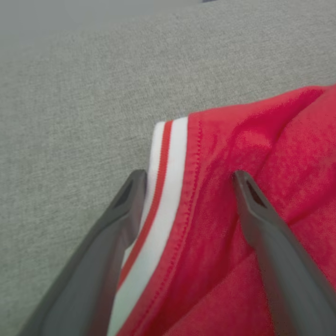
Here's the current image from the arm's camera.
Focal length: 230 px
line length pixel (209, 87) to pixel (190, 84) (cm): 1.2
camera-to-pixel (209, 87) distance (cm): 13.8
camera range to pixel (70, 76) (cm): 15.8
pixel (91, 171) rearward offset from pixel (105, 257) (cm): 5.6
3D distance between pixel (91, 171) and pixel (4, 168) (cm): 4.8
